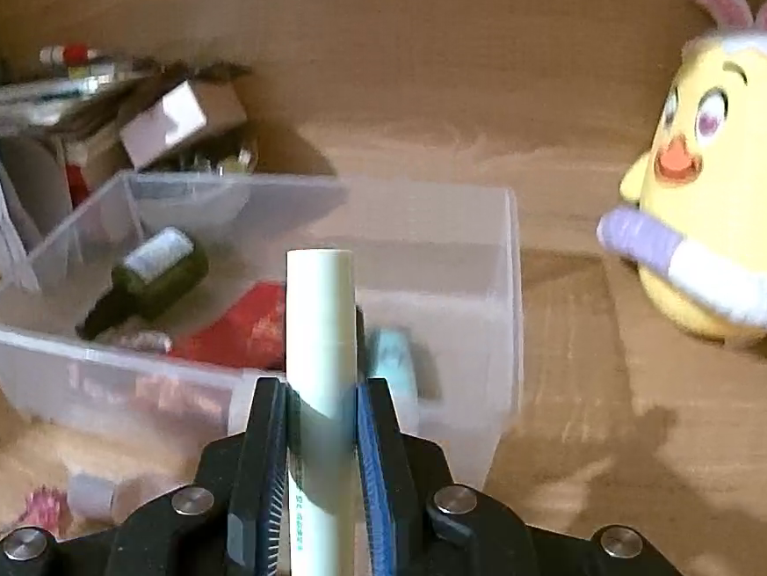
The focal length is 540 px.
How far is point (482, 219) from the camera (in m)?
0.299
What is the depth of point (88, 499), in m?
0.218
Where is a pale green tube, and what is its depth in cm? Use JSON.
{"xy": [318, 410], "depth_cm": 11.3}
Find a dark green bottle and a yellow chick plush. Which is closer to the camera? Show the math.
Dark green bottle: at (154, 282), depth ~ 31.8 cm
Yellow chick plush: at (756, 199), depth ~ 19.6 cm
Compare the depths: 19.6 < 31.8
Closer to the camera: yellow chick plush
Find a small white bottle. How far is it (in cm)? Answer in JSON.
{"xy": [97, 493], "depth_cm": 21.8}
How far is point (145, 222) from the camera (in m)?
0.376
